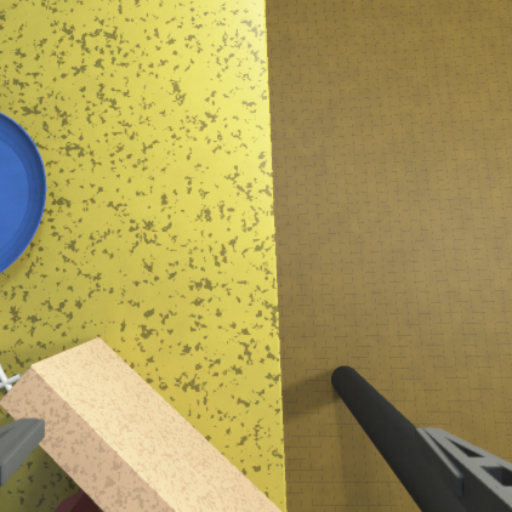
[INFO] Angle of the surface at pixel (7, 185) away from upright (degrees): 90
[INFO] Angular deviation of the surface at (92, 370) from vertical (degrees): 0
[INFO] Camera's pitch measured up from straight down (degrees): 3
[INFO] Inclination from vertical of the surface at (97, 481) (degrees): 90
